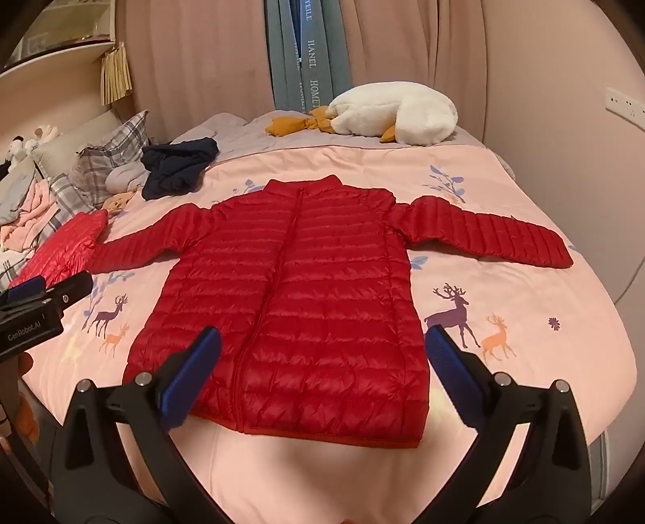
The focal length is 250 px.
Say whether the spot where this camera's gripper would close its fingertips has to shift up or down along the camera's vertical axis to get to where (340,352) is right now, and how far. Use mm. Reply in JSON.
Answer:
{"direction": "down", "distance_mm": 72}

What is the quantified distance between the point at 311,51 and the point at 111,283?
4.742 feet

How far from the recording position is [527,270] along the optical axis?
0.380 metres

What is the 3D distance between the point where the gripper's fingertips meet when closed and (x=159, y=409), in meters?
0.092

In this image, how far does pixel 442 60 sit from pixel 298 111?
0.946 meters

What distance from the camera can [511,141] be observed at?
960 mm

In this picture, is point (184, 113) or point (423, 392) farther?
point (184, 113)

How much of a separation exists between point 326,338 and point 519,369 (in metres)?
0.279

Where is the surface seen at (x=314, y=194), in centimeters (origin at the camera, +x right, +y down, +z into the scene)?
(-2.1, -15.2, 59.4)

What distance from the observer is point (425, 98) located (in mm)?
736

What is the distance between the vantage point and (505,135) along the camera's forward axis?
1000mm

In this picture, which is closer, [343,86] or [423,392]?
[423,392]

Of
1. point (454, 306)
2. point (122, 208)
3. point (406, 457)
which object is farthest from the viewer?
point (122, 208)

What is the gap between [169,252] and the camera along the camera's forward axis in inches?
18.84

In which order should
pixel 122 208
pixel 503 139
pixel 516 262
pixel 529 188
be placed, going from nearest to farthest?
pixel 516 262, pixel 122 208, pixel 529 188, pixel 503 139

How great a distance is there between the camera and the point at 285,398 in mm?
224

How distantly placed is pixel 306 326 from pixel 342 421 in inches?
4.88

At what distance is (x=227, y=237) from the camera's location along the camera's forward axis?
1.526 feet

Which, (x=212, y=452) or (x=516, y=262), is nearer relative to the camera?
(x=212, y=452)

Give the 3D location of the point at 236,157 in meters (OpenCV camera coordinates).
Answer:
(-0.296, -0.339, 0.767)

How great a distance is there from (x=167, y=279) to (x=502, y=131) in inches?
64.85

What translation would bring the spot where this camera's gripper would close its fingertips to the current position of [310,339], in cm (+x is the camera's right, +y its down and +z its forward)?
(-1.6, 6.0, 15.0)

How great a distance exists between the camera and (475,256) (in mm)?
423

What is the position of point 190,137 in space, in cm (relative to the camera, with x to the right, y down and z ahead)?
(-71.7, -63.9, 108.7)

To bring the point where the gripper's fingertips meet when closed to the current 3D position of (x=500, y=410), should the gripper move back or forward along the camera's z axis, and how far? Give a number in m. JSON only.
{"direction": "back", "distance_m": 0.080}

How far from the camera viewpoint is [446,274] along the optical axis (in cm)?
39.3

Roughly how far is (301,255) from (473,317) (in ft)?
0.971
